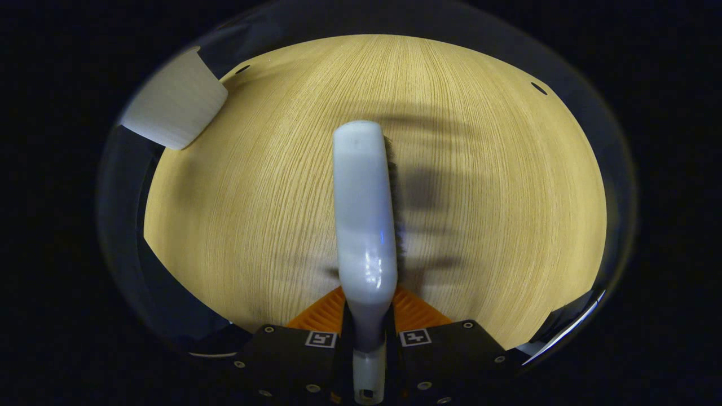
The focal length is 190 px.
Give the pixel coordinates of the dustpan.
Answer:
(175,107)

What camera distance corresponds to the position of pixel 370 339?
0.10 m

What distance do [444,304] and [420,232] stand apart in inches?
3.45

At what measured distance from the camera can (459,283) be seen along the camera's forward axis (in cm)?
14.0

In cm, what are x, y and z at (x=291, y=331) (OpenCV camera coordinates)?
(-3.5, 6.9, 6.4)

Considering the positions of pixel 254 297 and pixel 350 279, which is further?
pixel 254 297

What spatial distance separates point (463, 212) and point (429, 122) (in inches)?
4.42

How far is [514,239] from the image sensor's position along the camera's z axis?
0.454ft

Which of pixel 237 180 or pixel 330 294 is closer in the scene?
pixel 330 294

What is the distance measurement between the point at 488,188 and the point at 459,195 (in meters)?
0.04

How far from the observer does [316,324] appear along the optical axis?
7.9 cm

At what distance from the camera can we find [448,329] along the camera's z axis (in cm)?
6.1

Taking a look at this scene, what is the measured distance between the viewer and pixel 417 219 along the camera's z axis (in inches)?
6.03

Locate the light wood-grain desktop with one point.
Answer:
[254, 197]

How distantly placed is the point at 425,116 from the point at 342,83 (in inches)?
4.63

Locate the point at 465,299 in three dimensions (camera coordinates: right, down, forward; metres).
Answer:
(0.102, 0.104, 0.136)

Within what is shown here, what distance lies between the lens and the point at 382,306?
9.7cm

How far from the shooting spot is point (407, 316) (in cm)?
8.5

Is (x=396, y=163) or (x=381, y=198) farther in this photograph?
(x=396, y=163)
